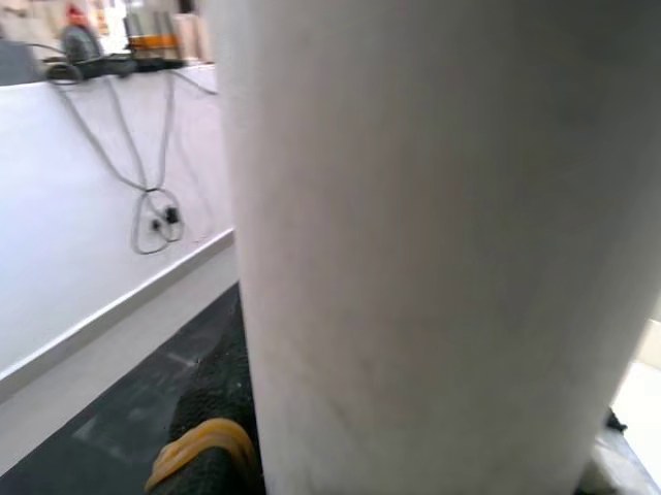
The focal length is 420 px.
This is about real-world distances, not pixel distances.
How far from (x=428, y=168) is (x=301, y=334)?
0.082 feet

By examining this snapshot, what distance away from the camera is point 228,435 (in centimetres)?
6.2

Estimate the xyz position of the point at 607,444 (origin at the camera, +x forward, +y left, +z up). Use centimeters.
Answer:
(6.2, -4.2, -3.0)

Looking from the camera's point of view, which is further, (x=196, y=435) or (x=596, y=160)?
(x=196, y=435)

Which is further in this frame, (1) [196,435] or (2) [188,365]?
(2) [188,365]

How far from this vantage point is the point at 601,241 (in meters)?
0.042

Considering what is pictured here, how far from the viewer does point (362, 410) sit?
0.171 ft

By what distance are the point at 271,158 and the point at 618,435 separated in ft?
0.219

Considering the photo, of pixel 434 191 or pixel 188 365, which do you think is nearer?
pixel 434 191

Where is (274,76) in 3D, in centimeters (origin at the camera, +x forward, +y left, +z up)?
(4.2, 0.6, 1.7)

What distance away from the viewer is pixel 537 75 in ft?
0.118

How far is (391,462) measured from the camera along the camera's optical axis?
55 mm

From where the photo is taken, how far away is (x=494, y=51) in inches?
1.40

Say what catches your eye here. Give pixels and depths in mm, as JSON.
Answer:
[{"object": "leg", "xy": [434, 237], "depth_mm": 42}]

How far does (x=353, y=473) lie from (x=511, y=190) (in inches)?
1.69

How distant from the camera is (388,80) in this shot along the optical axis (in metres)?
0.037

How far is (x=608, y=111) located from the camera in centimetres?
3.8
